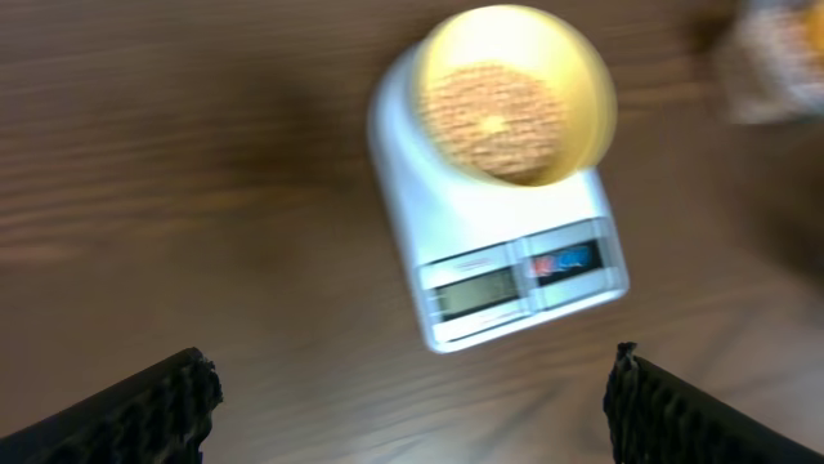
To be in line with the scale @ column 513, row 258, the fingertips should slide seven centimetres right.
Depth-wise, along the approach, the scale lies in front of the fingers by nineteen centimetres.
